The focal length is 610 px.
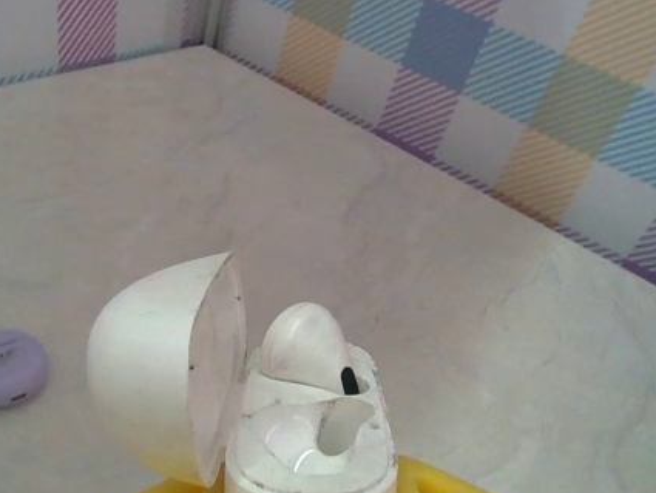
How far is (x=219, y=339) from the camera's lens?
0.08m

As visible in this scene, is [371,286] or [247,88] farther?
[247,88]

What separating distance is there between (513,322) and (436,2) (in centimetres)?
41.0

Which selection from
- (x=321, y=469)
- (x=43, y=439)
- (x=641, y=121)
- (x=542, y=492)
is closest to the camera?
(x=321, y=469)

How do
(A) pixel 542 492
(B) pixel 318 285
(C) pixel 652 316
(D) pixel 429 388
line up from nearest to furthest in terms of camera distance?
(A) pixel 542 492
(D) pixel 429 388
(B) pixel 318 285
(C) pixel 652 316

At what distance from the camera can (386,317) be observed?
0.49m

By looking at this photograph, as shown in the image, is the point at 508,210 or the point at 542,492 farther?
the point at 508,210

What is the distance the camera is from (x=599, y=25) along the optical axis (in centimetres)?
65.7

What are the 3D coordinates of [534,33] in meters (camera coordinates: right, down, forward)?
(0.230, -0.237, 0.693)

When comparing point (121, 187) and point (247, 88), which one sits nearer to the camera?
point (121, 187)

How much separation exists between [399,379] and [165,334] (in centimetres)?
39.2

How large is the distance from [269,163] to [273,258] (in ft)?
0.54

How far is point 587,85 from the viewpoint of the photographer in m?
0.69

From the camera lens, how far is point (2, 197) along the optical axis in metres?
0.48

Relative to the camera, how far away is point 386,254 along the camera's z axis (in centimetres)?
56.7

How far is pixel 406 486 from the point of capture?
0.08 m

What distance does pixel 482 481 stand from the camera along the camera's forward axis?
1.270 feet

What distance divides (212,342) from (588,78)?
2.317 ft

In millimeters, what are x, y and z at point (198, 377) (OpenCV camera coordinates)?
(-14, 14, 65)

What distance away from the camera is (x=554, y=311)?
0.57 metres

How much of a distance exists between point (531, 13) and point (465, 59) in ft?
0.29

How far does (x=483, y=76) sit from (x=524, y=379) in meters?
0.40

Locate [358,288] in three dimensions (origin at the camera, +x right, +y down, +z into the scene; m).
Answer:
(0.026, 0.035, 0.513)
